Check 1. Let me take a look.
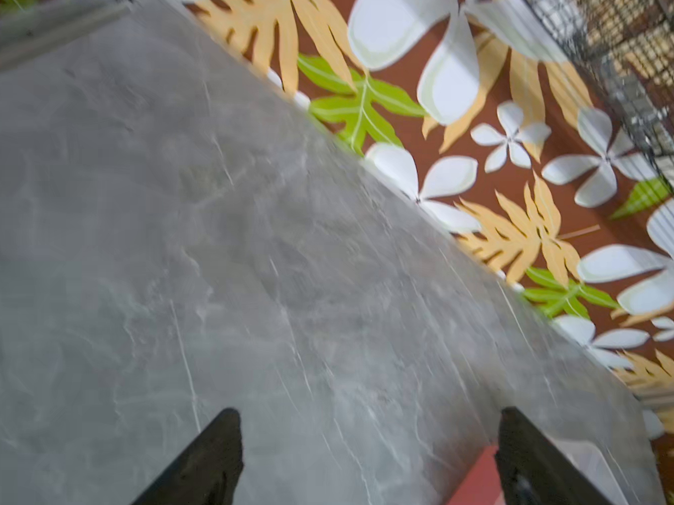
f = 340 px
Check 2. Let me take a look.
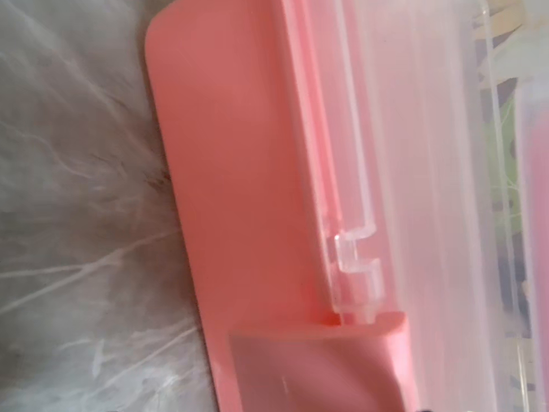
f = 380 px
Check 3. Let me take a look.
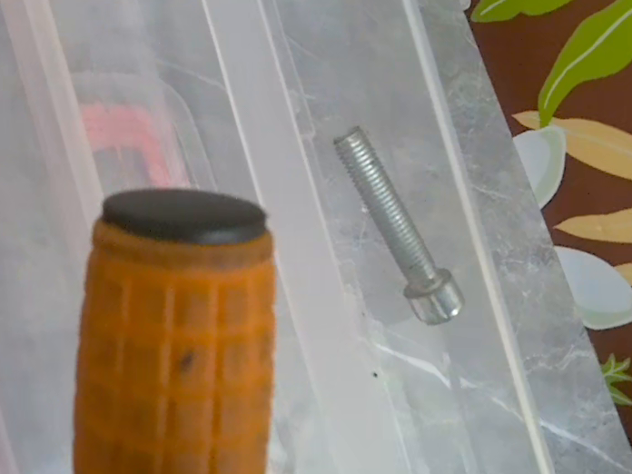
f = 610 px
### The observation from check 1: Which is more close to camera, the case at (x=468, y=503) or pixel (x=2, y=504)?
pixel (x=2, y=504)

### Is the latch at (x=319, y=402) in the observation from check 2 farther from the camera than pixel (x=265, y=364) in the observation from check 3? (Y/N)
Y.

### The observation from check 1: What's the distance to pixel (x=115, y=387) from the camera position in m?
0.25

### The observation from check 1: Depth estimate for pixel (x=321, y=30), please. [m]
0.42

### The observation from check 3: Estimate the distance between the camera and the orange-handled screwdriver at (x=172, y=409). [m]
0.07

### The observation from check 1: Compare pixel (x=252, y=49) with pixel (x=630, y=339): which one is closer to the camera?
pixel (x=252, y=49)

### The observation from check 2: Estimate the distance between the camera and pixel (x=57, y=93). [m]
0.12

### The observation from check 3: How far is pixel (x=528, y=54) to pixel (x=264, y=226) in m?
0.49

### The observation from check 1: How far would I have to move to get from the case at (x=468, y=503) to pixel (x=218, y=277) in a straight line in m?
0.31

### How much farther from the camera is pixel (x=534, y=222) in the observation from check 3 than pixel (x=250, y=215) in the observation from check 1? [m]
0.13

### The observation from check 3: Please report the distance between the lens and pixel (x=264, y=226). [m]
0.08

